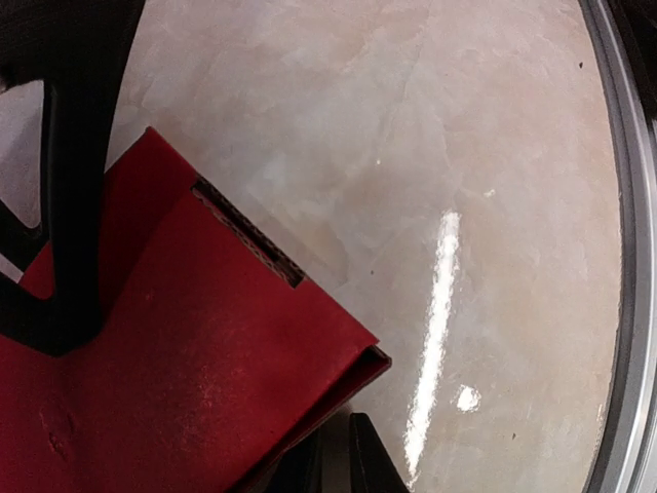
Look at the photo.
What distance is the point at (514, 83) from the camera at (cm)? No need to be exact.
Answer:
13 cm
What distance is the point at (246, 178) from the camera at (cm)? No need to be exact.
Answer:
11 cm
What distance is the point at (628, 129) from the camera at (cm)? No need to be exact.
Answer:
13 cm
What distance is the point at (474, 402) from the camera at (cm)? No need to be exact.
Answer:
10 cm
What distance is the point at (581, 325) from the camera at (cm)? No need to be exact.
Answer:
11 cm
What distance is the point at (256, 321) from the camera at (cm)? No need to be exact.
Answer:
7 cm
